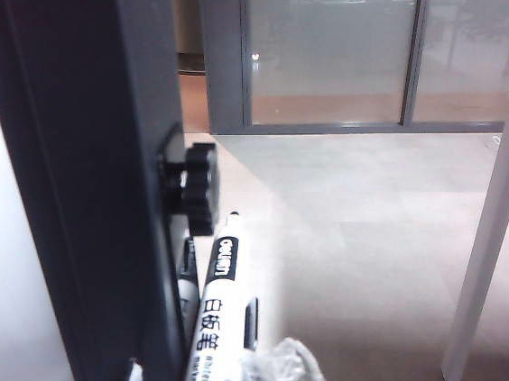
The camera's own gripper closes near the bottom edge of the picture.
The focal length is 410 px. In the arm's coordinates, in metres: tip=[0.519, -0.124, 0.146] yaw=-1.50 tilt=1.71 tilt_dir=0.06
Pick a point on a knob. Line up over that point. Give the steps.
Knob: at (193, 187)
Where the gripper would land: (191, 364)
Offset right in the image ≈ 0.003 m
Offset up in the image ≈ 0.009 m
Image right, in the arm's axes = (cos(yaw), sin(yaw)) = (cos(-1.50), sin(-1.50)) = (0.071, -0.997)
Image up, in the arm's axes = (-sin(yaw), cos(yaw)) = (0.997, 0.071)
Move = offset right × image right + offset up × image up = 0.003 × (0.071, -0.997) + 0.009 × (0.997, 0.071) = (0.009, -0.002) m
New position = tip + move = (0.519, -0.124) + (0.009, -0.002) = (0.528, -0.126) m
Distance to move = √(0.009² + (-0.002)²) = 0.009 m
Already lined up (within 0.02 m)? 0.009 < 0.02, so yes
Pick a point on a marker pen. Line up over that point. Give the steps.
Marker pen: at (214, 328)
Where the gripper would land: (191, 364)
Offset right in the image ≈ 0.004 m
Offset up in the image ≈ 0.014 m
Image right, in the arm's axes = (cos(yaw), sin(yaw)) = (cos(-1.50), sin(-1.50)) = (0.071, -0.997)
Image up, in the arm's axes = (-sin(yaw), cos(yaw)) = (0.997, 0.071)
Move = offset right × image right + offset up × image up = 0.004 × (0.071, -0.997) + 0.014 × (0.997, 0.071) = (0.014, -0.003) m
New position = tip + move = (0.519, -0.124) + (0.014, -0.003) = (0.533, -0.127) m
Distance to move = √(0.014² + (-0.003)²) = 0.014 m
Already lined up (within 0.02 m)? 0.014 < 0.02, so yes
